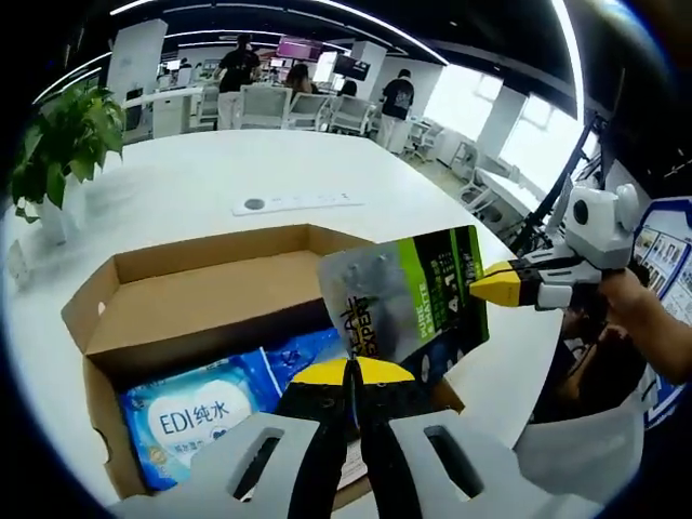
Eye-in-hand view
- Estimate, in the real 3D scene, the distance from the open cardboard shoe box at <195, 314> to the white table at <216, 205>. Spell it out.
- Eleven inches
- Which is farther away in this picture, the white table at <216, 205> or the open cardboard shoe box at <195, 314>?
- The white table
- How much is the distance from the point at <324, 395> to the blue wipes pack at <205, 416>? Spell it out.
- Six inches
- The blue wipes pack at <205, 416> is how far from the camera? Spell it out.
- Five inches
- The point at <395, 294> from the point at <337, 258>, distance? Spell it out.
- Two inches
- Does the camera see the point at <475, 208> at a greater distance than the point at <324, 395>?
- Yes
- Between the point at <268, 136> and the point at <334, 98>, how far is it? Spell it out.
- Ninety-six inches
